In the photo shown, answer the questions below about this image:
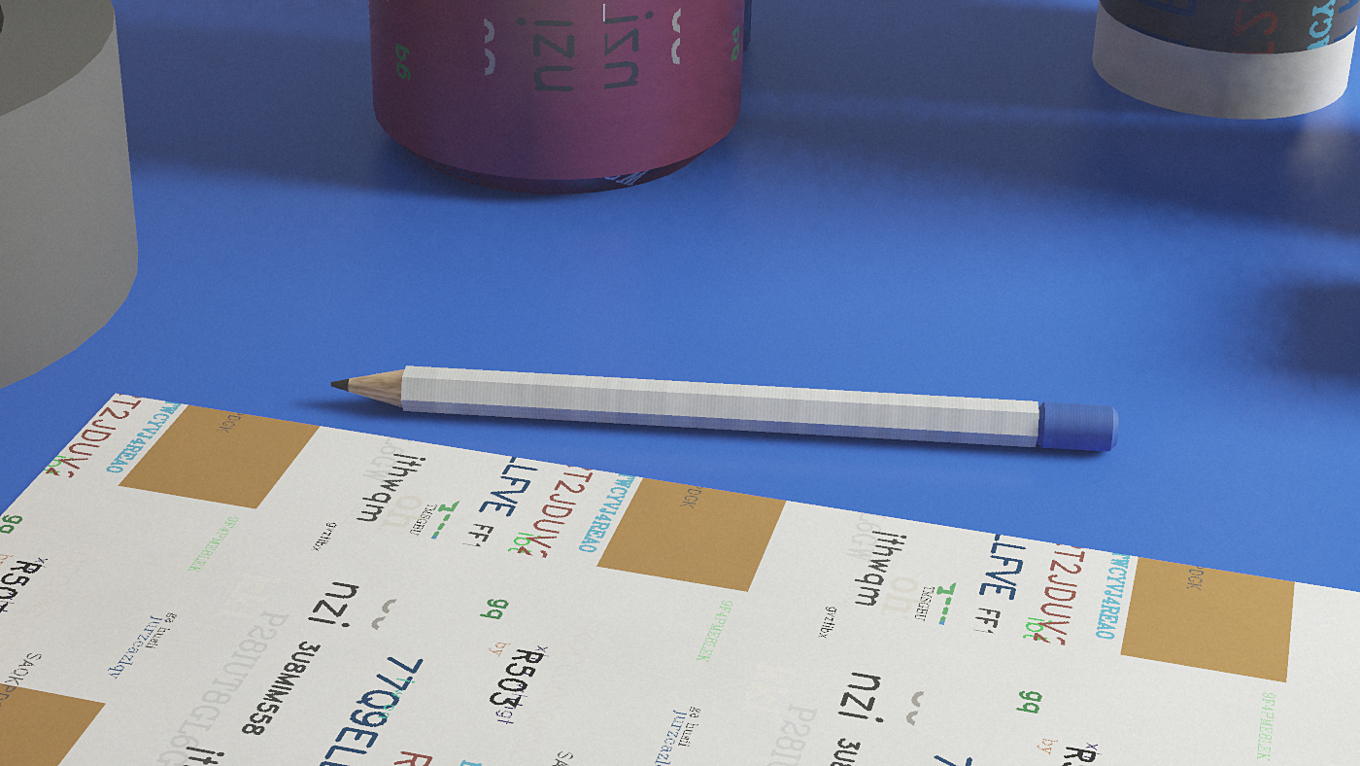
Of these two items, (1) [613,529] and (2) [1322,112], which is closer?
(1) [613,529]

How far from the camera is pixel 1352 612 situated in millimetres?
366

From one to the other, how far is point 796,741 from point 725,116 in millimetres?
189

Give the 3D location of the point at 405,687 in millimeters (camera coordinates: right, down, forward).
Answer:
(-39, 43, 345)

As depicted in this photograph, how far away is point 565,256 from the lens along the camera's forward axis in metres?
0.462

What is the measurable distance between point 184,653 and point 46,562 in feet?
0.110

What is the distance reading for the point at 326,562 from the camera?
0.371 m

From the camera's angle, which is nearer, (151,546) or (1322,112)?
(151,546)

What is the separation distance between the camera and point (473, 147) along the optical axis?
1.566 feet

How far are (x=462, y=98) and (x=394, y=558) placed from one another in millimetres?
129

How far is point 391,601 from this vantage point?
363 mm

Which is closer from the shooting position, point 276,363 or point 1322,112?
point 276,363

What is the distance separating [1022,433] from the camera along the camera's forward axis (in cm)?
40.1

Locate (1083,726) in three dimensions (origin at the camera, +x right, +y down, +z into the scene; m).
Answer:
(0.056, 0.048, 0.340)

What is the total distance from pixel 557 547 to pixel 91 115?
0.382 feet

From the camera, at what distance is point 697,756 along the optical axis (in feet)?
1.092

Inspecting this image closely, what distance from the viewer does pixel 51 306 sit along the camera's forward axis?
0.419 metres
